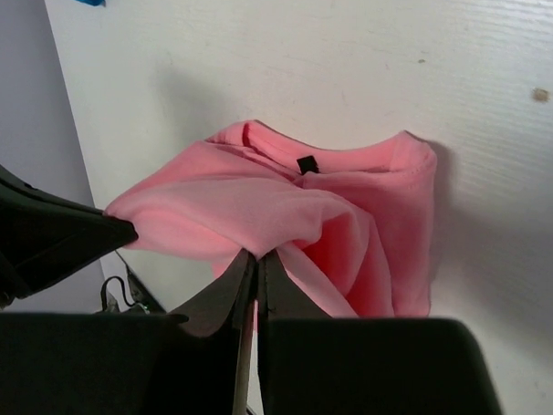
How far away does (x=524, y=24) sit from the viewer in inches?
5.73

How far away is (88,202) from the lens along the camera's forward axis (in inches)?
32.24

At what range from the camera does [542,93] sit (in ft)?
0.49

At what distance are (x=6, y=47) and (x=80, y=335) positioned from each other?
2.555ft

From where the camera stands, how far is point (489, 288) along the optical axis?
0.633ft

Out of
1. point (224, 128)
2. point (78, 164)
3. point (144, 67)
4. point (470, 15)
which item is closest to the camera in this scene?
point (470, 15)

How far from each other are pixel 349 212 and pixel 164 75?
0.28m

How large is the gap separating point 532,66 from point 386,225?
0.337ft

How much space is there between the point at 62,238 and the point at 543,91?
292 mm

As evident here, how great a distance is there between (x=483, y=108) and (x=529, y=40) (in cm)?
3.1

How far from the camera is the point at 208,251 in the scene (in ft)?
0.61

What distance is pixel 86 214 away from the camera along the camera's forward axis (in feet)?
0.85

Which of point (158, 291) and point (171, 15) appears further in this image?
point (158, 291)

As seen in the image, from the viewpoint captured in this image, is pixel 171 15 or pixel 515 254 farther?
pixel 171 15

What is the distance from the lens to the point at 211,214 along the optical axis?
164 mm

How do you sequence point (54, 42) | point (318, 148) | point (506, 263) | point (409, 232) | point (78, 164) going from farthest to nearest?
point (78, 164)
point (54, 42)
point (318, 148)
point (409, 232)
point (506, 263)

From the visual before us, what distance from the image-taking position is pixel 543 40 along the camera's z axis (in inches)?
5.62

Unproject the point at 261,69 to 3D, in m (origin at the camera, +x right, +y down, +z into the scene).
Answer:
(-0.011, -0.102, 0.265)

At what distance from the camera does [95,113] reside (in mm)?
577

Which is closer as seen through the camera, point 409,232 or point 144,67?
point 409,232

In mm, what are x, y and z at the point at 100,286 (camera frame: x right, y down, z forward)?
(-473, 214, 953)

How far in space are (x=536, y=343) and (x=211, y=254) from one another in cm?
17.6

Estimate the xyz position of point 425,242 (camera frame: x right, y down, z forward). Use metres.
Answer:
(0.085, 0.020, 0.203)
